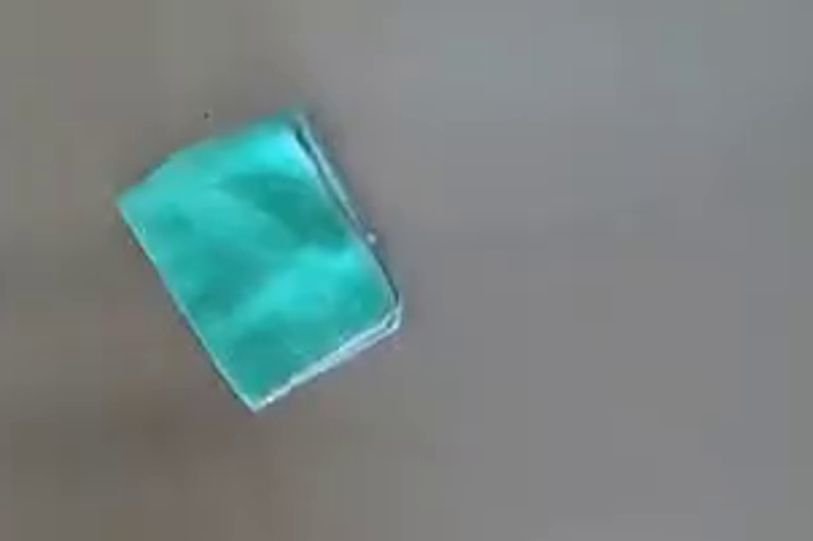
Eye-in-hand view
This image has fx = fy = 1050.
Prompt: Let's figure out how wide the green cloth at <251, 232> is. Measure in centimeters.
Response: approximately 11.5 cm

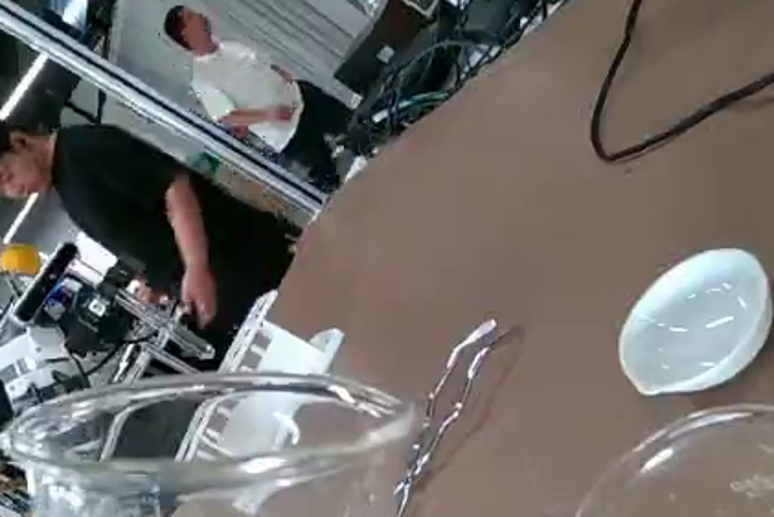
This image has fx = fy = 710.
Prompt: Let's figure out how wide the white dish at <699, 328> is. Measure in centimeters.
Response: approximately 6.4 cm

